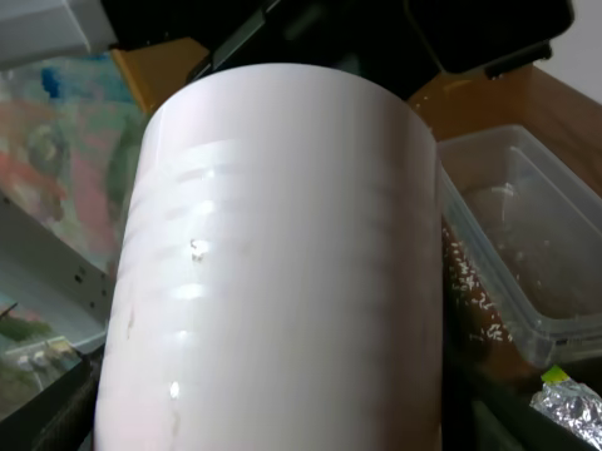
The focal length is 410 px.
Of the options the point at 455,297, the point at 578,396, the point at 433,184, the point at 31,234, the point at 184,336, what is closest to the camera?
the point at 184,336

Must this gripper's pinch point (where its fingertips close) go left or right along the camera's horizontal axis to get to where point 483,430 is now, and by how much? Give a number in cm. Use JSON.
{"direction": "right", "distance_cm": 3.8}

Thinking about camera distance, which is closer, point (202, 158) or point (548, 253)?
point (202, 158)

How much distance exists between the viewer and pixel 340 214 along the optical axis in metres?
0.066

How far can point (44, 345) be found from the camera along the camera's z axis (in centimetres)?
128.8

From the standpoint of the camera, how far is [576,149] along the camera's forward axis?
663mm

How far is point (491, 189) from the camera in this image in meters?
0.640

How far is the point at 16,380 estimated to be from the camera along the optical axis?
1392 millimetres

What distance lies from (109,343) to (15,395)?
5.999 feet

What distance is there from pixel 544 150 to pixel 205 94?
1.910 feet

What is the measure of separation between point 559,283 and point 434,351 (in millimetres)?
508

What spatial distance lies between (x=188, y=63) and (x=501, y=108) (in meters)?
0.610

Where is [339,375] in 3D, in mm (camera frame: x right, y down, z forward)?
(6, 22, 60)

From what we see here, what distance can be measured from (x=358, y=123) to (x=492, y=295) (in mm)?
483

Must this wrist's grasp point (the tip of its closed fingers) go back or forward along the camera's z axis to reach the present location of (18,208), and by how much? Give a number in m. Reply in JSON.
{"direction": "forward", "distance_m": 0.235}

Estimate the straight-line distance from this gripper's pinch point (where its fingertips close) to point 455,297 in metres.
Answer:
0.471

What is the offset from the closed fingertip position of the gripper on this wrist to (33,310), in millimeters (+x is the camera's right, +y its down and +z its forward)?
(-229, 40, 247)

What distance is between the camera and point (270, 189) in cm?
6.5

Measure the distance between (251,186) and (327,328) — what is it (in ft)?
0.083

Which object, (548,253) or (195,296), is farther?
(548,253)

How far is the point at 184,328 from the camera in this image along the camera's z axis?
0.201 ft

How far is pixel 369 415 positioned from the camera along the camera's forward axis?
0.061 meters

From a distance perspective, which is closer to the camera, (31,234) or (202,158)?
(202,158)

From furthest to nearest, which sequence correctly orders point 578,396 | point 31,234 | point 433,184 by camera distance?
point 578,396, point 31,234, point 433,184

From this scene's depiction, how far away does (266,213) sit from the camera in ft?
0.210

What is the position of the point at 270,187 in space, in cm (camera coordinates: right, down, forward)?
(-0.5, -0.6, 6.5)

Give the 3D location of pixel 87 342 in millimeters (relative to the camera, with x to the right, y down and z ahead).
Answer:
(-206, 113, 379)
